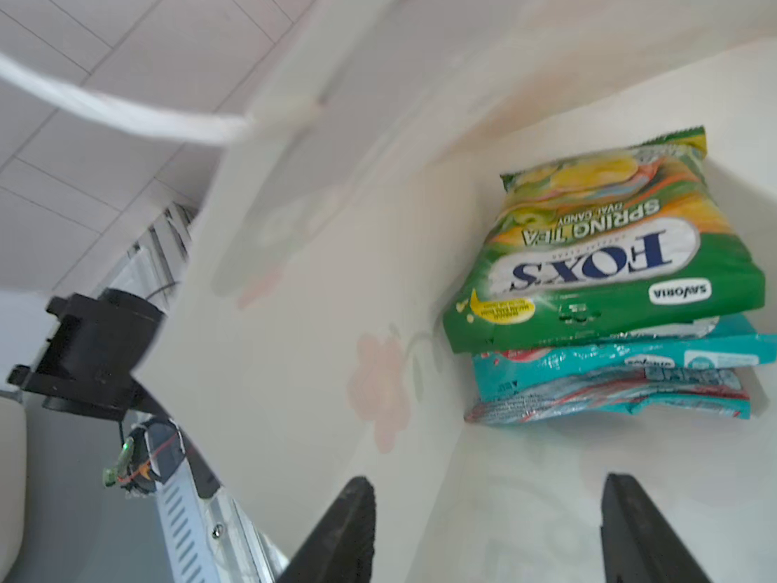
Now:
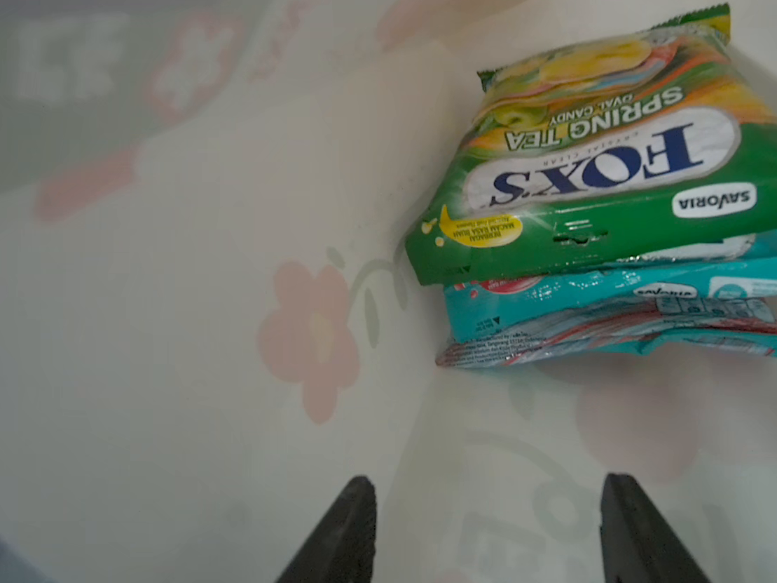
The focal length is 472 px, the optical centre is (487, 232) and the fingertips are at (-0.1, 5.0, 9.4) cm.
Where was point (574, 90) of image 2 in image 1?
[577, 197]
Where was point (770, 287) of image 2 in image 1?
[731, 360]
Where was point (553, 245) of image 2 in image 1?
[559, 323]
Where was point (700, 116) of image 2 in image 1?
[672, 224]
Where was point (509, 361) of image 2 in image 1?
[525, 418]
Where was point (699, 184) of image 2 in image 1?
[668, 278]
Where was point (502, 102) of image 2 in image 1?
[520, 204]
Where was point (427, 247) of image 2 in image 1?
[460, 322]
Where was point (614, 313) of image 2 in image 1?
[609, 379]
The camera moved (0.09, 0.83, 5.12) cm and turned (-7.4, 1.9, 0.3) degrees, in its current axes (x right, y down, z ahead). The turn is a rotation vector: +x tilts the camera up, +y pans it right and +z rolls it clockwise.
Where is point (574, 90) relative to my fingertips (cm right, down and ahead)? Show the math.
In image 1: (577, 197)
Lens distortion: small, but non-square pixels can throw off triangulation
Estimated depth: about 21.7 cm
Right of the camera: about 4.0 cm
Down from the camera: about -6.1 cm
From the fingertips = (right, down, depth) - fingertips = (4.0, -6.1, 21.7) - (-0.1, 5.0, 9.4) = (4.1, -11.1, 12.3) cm
If I closed now, would that point be between the fingertips? no
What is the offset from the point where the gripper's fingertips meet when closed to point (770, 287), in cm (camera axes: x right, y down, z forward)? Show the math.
In image 1: (731, 360)
Lens distortion: small
With the camera's turn undone = (731, 360) rotated by (7.4, -1.9, -0.3) degrees = (706, 294)
Disparity in x = 706 - 770 = -64 px
Pixels from centre = 706 - 487 = 219 px
Depth = (focal length * move right - pixels from centre * move ahead) / disparity = (472 * 0.09 - 219 * 5.12) / (-64) = (42.48 - 1121.28) / (-64) = -1078.8 / (-64) = 16.9 cm
Right of the camera: about 10.2 cm
Down from the camera: about 1.8 cm
From the fingertips = (right, down, depth) - fingertips = (10.2, 1.8, 16.9) - (-0.1, 5.0, 9.4) = (10.3, -3.2, 7.5) cm
If I closed now, would that point be between the fingertips? no
